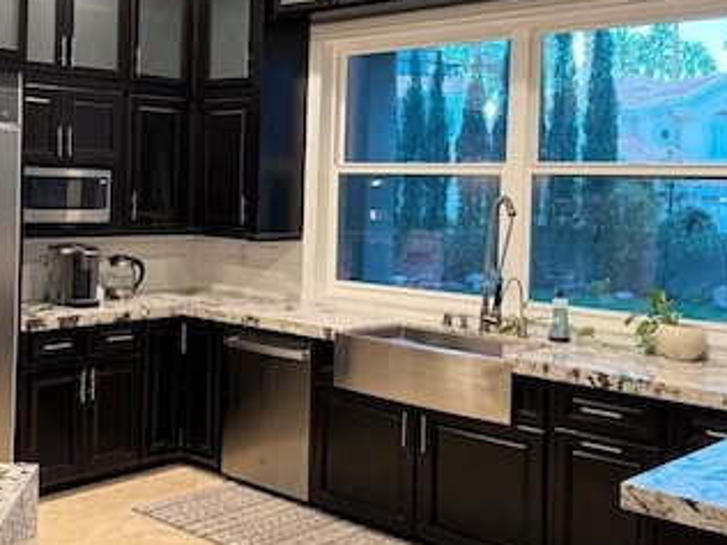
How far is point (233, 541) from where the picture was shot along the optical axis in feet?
13.1

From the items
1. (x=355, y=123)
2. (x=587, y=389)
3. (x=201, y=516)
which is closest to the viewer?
(x=587, y=389)

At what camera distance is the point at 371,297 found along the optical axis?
496cm

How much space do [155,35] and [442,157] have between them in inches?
64.7

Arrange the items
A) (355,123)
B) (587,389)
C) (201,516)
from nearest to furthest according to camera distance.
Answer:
(587,389) → (201,516) → (355,123)

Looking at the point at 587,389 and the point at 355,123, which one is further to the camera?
the point at 355,123

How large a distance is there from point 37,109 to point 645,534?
335 centimetres

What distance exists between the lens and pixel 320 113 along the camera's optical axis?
512 centimetres

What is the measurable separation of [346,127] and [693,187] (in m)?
1.83

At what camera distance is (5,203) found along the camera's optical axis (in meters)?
3.99

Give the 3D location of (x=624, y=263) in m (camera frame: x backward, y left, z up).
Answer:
(-4.22, -1.07, 0.05)

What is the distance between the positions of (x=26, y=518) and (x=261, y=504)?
276 cm

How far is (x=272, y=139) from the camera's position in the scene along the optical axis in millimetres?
4923

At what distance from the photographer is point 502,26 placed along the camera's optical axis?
4445 millimetres

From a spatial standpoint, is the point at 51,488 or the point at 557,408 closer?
the point at 557,408

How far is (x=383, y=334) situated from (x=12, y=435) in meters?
1.70

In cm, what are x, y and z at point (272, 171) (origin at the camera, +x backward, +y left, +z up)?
(-495, 47, 53)

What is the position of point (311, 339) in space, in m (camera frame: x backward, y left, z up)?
(-4.35, 0.24, -0.30)

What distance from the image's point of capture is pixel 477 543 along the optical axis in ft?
12.8

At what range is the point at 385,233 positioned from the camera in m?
4.98

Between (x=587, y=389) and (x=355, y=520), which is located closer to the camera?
(x=587, y=389)

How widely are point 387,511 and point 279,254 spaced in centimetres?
163

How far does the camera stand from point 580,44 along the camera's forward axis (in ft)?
14.0
